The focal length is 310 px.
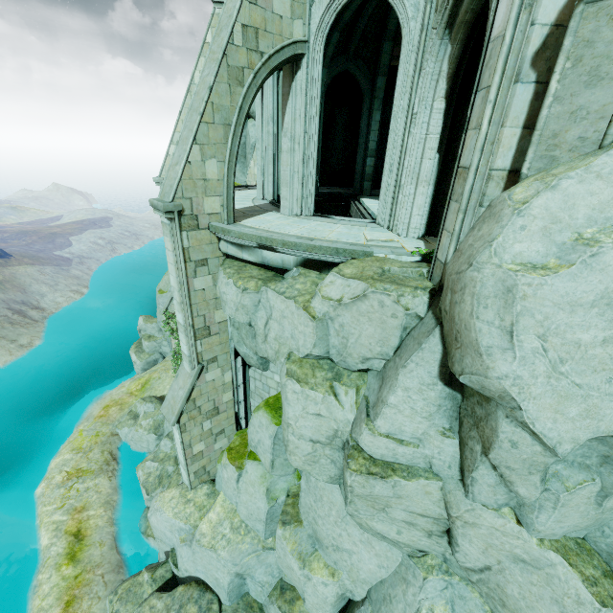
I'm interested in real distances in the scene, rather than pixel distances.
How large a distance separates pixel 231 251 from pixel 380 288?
478cm

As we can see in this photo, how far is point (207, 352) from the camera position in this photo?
9.66 meters

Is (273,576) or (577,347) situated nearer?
(577,347)

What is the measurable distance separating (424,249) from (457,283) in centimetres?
360

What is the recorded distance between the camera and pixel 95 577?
1302 cm

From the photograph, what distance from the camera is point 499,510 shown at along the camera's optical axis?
4.05 m

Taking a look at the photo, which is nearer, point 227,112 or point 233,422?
point 227,112

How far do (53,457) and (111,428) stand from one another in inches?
125

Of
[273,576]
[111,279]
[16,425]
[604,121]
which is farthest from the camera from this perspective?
[111,279]

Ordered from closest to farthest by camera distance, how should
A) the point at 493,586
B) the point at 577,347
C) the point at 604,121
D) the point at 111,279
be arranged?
the point at 577,347 < the point at 604,121 < the point at 493,586 < the point at 111,279

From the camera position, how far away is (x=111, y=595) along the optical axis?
1199cm

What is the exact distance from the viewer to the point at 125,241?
56.0m

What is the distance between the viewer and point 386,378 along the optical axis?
5.13 m

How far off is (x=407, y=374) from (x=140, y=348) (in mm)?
25810

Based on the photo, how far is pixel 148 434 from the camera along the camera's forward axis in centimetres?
1823

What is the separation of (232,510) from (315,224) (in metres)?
9.33

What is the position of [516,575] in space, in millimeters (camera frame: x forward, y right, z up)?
(4133, 2835, -3623)

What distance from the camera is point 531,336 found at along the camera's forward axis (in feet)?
9.37

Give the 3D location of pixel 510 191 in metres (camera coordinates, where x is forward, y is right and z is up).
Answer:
(3.28, 2.19, 1.24)

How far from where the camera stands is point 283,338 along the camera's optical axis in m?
6.68

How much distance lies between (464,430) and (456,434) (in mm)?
313

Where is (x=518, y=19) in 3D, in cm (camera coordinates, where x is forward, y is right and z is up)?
(356, 246, 333)
